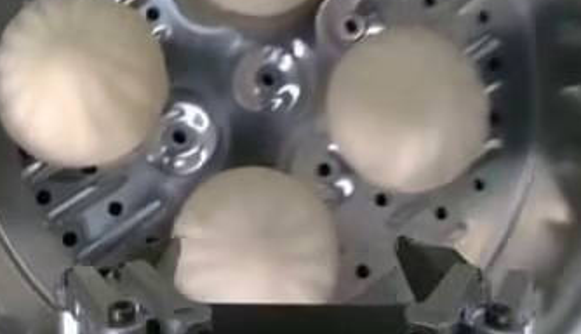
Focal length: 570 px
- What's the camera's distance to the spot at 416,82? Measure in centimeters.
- 24.2cm
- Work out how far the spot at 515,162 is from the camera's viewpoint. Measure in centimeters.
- 29.5cm
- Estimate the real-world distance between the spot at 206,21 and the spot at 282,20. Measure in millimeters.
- 38mm
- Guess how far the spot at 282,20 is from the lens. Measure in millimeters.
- 278mm
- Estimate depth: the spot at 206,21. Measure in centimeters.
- 27.3cm
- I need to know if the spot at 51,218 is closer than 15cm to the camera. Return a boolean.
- False
